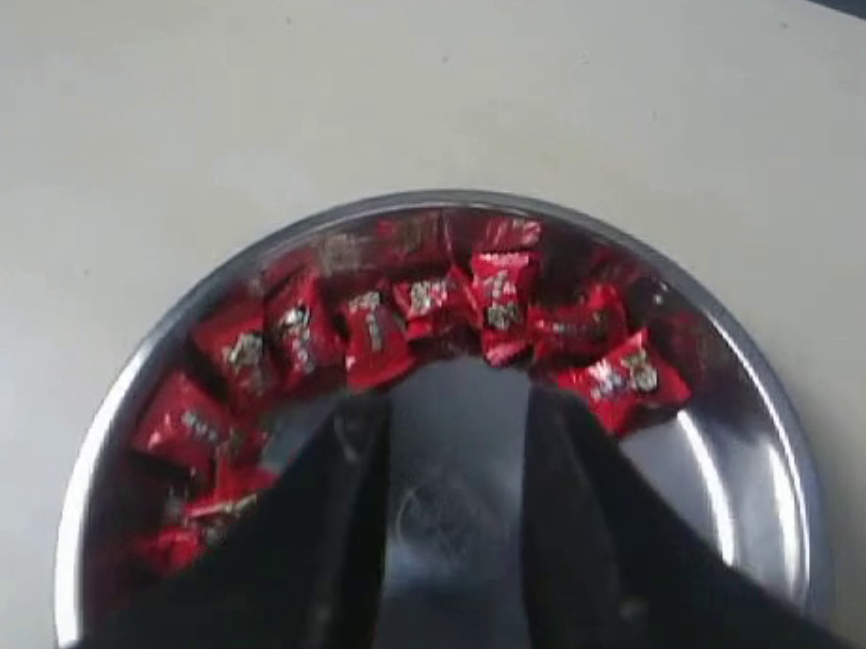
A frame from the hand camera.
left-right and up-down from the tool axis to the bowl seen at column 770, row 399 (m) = right by 0.102 / down by 0.094
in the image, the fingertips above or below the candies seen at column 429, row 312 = below
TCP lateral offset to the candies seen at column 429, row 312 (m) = left by 0.011
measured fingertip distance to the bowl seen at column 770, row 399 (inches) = 8.4
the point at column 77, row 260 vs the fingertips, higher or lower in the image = higher
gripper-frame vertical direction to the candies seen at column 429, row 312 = down
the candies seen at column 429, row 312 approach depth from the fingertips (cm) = 21.6
